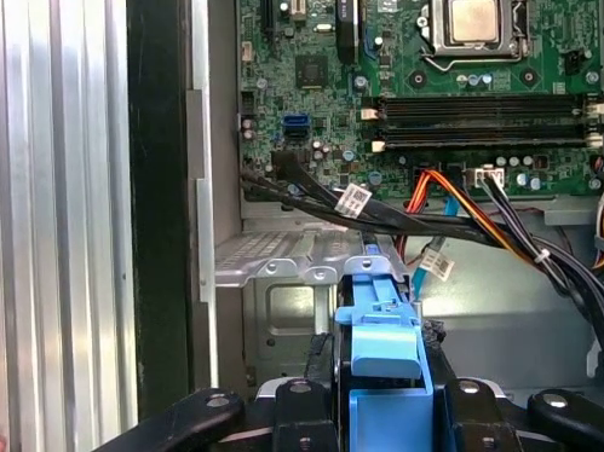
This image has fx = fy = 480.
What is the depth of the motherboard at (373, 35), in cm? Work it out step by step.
Real span ≈ 24.5 cm
Edge pixels: (240, 35), (599, 35)
Span in pixels = 599 - 240 = 359 px
Depth = focal length × real span / span in pixels = 480 × 24.5 / 359 = 32.8 cm
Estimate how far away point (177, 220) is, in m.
0.165
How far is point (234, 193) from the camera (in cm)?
30.9
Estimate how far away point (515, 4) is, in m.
0.323
